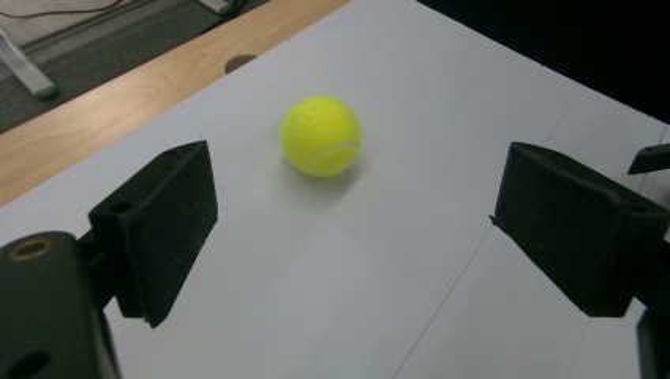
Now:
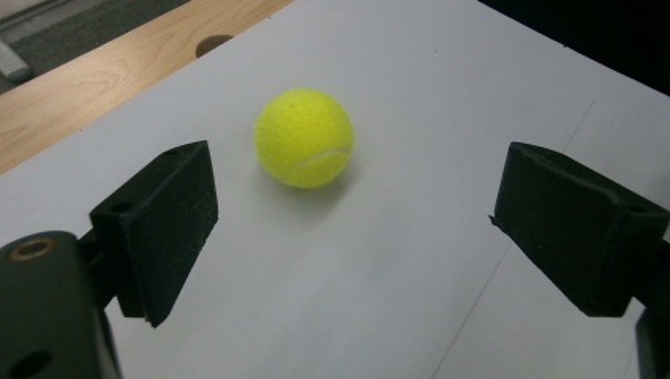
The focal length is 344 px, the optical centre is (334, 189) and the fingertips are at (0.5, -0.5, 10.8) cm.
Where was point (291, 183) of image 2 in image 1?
[310, 172]
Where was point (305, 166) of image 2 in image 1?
[322, 157]
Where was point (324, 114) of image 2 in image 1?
[338, 115]
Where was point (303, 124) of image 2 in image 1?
[321, 123]
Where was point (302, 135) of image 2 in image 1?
[321, 131]
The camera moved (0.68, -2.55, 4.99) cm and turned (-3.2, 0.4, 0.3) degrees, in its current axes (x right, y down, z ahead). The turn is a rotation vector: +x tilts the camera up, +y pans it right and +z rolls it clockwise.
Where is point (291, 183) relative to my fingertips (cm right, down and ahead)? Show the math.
Match in image 1: (310, 172)
Lens distortion: small
Without the rotation = (310, 172) rotated by (3.2, -0.4, -0.3) degrees = (307, 153)
Disparity in y = 153 - 183 = -30 px
Pixels from centre = 153 - 189 = -36 px
Depth = (focal length * move down - pixels from centre * move ahead) / disparity = (344 * (-2.55) - (-36) * 4.99) / (-30) = (-877.2 - (-179.64)) / (-30) = -697.56 / (-30) = 23.3 cm
Right of the camera = (x - centre x) * depth / focal length = (291 - 334) * 23.3 / 344 = -2.9 cm
Down from the camera = (y - centre y) * depth / focal length = (183 - 189) * 23.3 / 344 = -0.4 cm
From the fingertips = (right, down, depth) - fingertips = (-2.9, -0.4, 23.3) - (0.5, -0.5, 10.8) = (-3.4, 0.1, 12.5) cm
Between the fingers? no
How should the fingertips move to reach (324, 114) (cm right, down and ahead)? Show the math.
Match in image 1: (338, 115)
Lens distortion: small
Without the rotation = (338, 115) rotated by (3.2, -0.4, -0.3) degrees = (335, 95)
Disparity in y = 95 - 114 = -19 px
Pixels from centre = 95 - 189 = -94 px
Depth = (focal length * move down - pixels from centre * move ahead) / disparity = (344 * (-2.55) - (-94) * 4.99) / (-19) = (-877.2 - (-469.06)) / (-19) = -408.14 / (-19) = 21.5 cm
Right of the camera = (x - centre x) * depth / focal length = (324 - 334) * 21.5 / 344 = -0.6 cm
Down from the camera = (y - centre y) * depth / focal length = (114 - 189) * 21.5 / 344 = -4.7 cm
From the fingertips = (right, down, depth) - fingertips = (-0.6, -4.7, 21.5) - (0.5, -0.5, 10.8) = (-1.1, -4.2, 10.7) cm
Between the fingers? no
